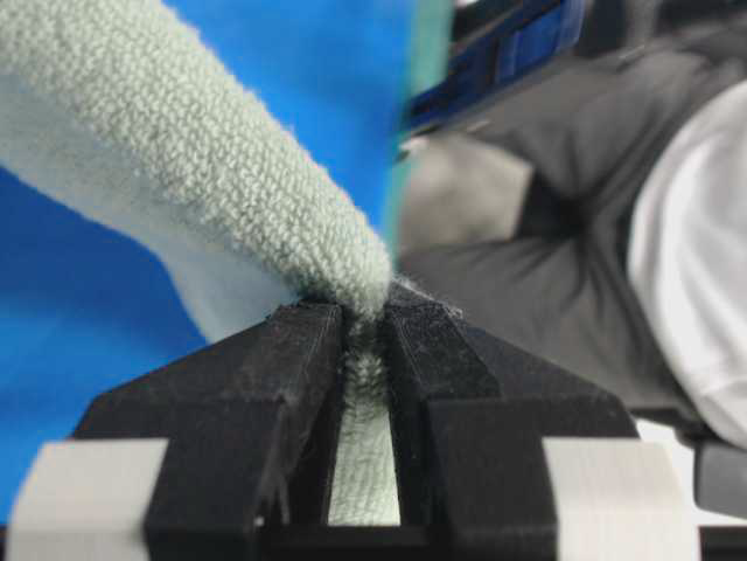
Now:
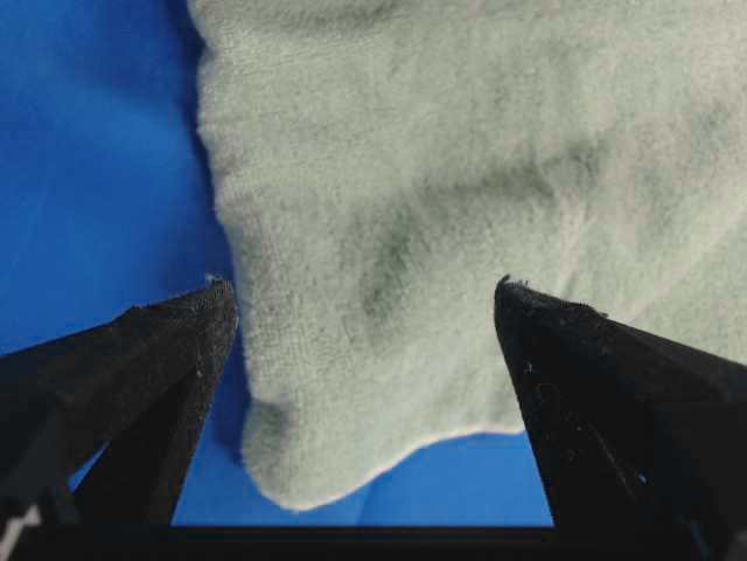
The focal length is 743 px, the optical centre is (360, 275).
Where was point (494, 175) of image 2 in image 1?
out of view
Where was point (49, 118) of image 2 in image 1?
out of view
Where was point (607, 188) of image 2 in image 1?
out of view
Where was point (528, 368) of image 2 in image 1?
on the gripper
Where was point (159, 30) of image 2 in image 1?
out of view
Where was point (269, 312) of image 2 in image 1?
out of view
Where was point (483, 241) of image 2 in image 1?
out of view
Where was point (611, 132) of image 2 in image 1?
out of view
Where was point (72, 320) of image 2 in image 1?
out of view
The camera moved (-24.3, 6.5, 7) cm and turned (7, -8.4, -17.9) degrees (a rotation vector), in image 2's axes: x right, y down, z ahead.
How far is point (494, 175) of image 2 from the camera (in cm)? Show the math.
In image 1: out of view, so can't triangulate
Depth ≈ 29.0 cm
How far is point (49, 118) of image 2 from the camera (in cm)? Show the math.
In image 1: out of view, so can't triangulate
Depth ≈ 25.9 cm
